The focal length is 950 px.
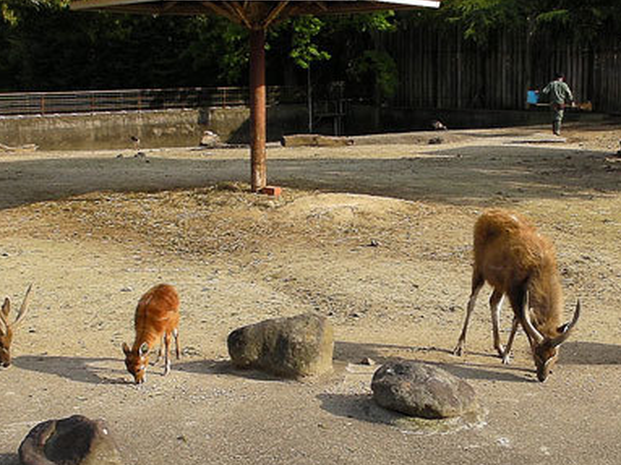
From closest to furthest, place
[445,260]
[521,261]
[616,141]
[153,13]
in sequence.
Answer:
[521,261], [445,260], [153,13], [616,141]

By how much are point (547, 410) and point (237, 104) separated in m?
27.0

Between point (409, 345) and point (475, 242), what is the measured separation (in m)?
1.02

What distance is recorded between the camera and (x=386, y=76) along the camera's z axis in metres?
33.4

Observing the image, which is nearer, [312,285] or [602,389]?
[602,389]

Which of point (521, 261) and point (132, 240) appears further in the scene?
point (132, 240)

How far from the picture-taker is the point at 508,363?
7250 millimetres

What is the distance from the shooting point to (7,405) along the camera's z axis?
6352mm

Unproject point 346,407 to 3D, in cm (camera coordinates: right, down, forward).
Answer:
(24, 116, 634)

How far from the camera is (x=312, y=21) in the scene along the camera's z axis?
30.9m

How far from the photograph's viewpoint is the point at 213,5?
13.7 metres

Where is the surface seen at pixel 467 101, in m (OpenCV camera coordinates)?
(5.52, -4.61, 32.96)

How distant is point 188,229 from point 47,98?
18201mm

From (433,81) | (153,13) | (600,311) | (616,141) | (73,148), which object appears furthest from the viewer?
(433,81)

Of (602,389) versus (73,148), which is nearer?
(602,389)

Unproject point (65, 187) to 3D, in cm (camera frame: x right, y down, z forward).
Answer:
(-422, -79, 1649)

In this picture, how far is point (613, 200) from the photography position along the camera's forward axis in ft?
48.8

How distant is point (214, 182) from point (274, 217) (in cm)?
376

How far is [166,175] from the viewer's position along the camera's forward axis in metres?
17.9

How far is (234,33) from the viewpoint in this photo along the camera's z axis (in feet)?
98.0

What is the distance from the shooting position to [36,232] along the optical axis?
502 inches

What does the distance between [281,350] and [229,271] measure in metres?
3.74

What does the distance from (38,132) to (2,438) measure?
2278 centimetres
